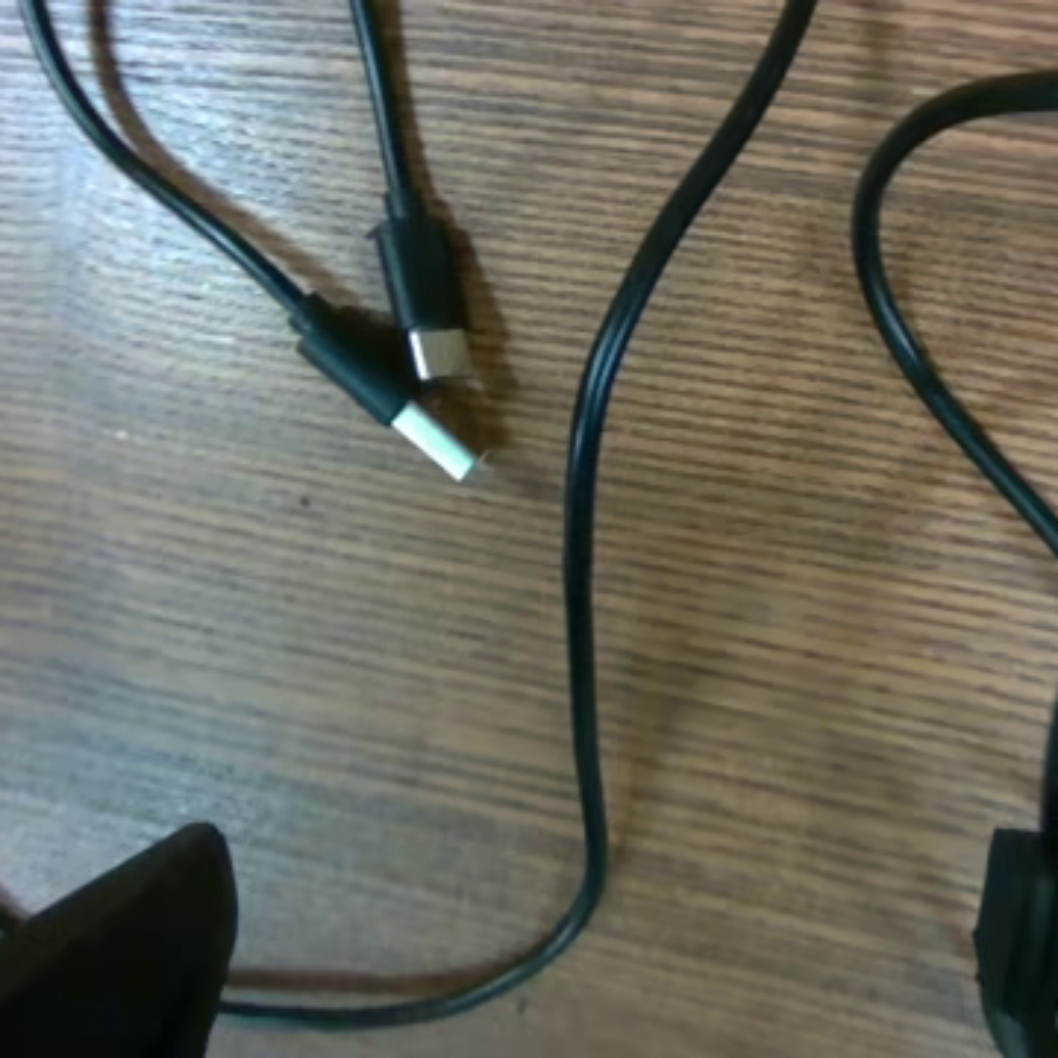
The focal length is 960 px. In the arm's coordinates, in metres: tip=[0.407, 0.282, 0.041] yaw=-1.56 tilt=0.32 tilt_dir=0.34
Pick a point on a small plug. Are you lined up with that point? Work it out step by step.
Small plug: at (412, 236)
Spot straight below the gripper: (658, 714)
Error right in the picture ≈ -0.034 m
Error up in the picture ≈ 0.069 m
Picture right, in the arm's axes = (cos(yaw), sin(yaw)) = (cos(-1.56), sin(-1.56)) = (0.011, -1.000)
Picture up, in the arm's axes = (-sin(yaw), cos(yaw)) = (1.000, 0.011)
Move = error right · picture right + error up · picture up = -0.034 · (0.011, -1.000) + 0.069 · (1.000, 0.011) = (0.069, 0.035) m
Target = tip + move = (0.407, 0.282) + (0.069, 0.035) = (0.476, 0.317) m
Distance to move = √(0.069² + 0.035²) = 0.077 m
Lined up (within 0.02 m)? 0.077 ≥ 0.02, so no
